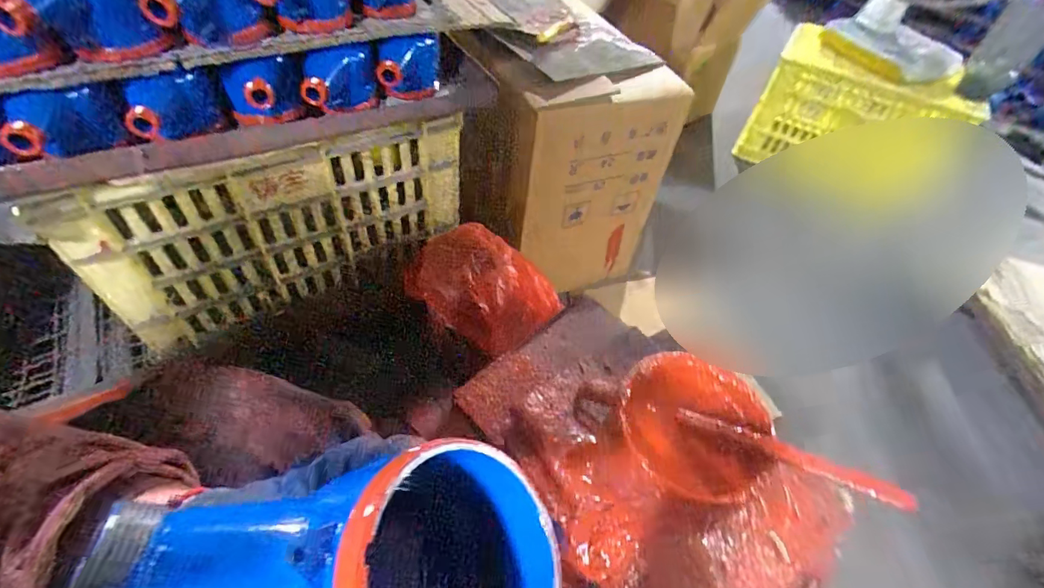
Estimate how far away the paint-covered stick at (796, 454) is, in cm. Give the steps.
Edge pixels: (678, 412), (917, 503)
Physical size ≈ 21.5 cm
Apparent size = √((917 - 678)² + (503 - 412)²) = 256 px
Focal length ≈ 470 px
Depth = focal length × physical size / apparent size = 470 × 21.5 / 256 = 39.5 cm
